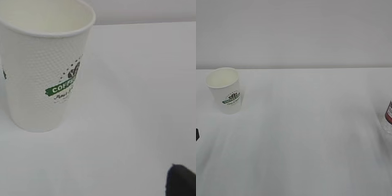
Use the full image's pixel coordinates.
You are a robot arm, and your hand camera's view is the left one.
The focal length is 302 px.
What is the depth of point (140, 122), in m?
0.336
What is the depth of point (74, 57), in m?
0.252
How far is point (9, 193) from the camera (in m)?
0.249
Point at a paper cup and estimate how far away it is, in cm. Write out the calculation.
Position in the image: (41, 63)
Opposite edges: (2, 65), (83, 51)
Span in the image = √((83 - 2)² + (65 - 51)²) = 82 px
Real span ≈ 7.1 cm
Depth = focal length × real span / span in the image = 302 × 7.1 / 82 = 26.1 cm
